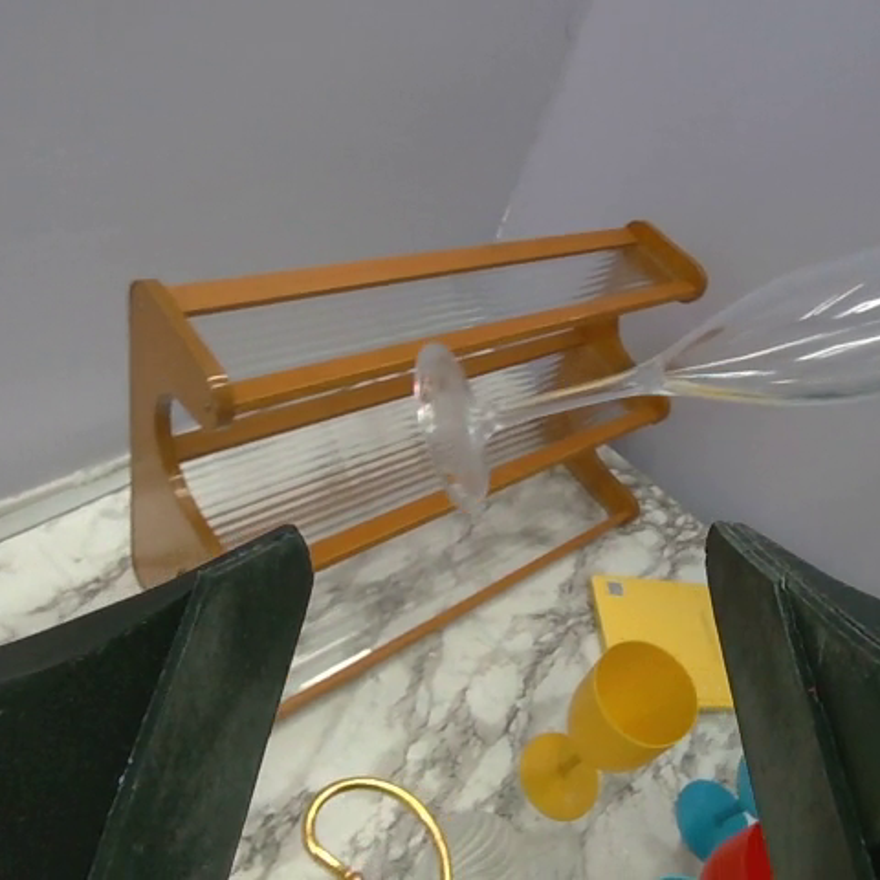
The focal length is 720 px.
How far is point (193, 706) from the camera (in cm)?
9.7
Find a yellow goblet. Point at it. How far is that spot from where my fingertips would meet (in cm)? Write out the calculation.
Where the fingertips would meet: at (507, 539), depth ≈ 14.9 cm
Yellow goblet: at (635, 704), depth ≈ 57.6 cm
Forward = object depth − fingertip depth = 57.6 − 14.9 = 42.7 cm
Right of the fingertips ≈ 8.2 cm
Down from the fingertips ≈ 18.6 cm
Straight-line distance = √(forward² + right² + down²) = √(42.7² + 8.2² + 18.6²) = 47.3 cm
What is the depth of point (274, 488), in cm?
71.5
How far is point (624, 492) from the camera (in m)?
0.852
